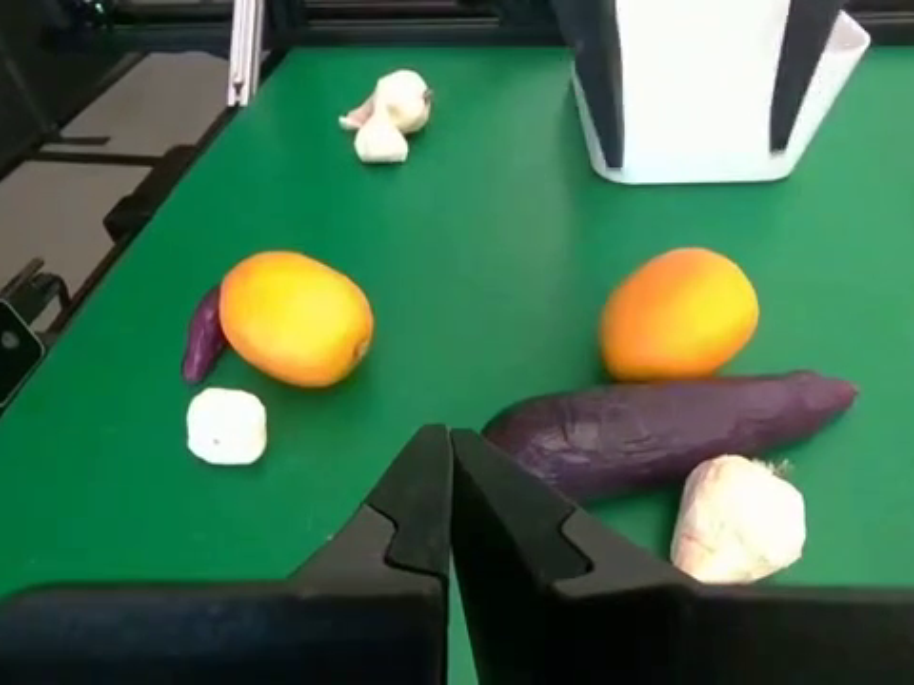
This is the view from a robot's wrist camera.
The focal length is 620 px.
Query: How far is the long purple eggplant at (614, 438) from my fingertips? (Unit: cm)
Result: about 13.5cm
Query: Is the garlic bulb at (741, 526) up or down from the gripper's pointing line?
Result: down
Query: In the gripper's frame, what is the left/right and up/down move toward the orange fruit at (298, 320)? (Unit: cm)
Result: left by 5.2cm / down by 2.9cm
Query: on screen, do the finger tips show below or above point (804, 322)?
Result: below
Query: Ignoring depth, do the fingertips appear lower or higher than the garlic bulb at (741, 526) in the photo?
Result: higher
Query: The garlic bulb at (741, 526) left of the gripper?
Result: no
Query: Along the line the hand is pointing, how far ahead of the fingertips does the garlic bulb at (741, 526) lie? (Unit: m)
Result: about 0.072m
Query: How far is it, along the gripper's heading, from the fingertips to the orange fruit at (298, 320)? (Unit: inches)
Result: about 6.2in
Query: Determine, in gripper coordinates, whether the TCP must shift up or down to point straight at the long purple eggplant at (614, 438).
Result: down
